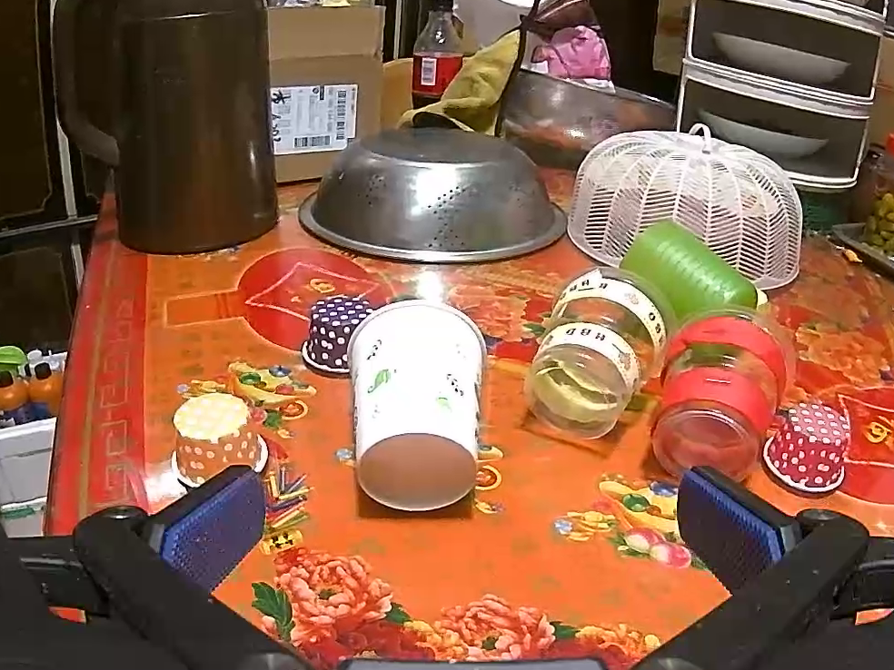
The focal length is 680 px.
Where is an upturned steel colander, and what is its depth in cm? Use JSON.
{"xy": [433, 196], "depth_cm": 56.1}
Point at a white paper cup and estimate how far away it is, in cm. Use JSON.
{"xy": [415, 396], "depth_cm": 28.0}
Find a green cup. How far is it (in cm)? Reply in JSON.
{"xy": [688, 264], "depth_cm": 42.0}
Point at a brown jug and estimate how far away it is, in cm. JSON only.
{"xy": [188, 101], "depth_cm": 49.6}
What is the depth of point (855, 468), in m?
0.336
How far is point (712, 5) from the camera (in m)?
0.658
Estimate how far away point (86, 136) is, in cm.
47.8
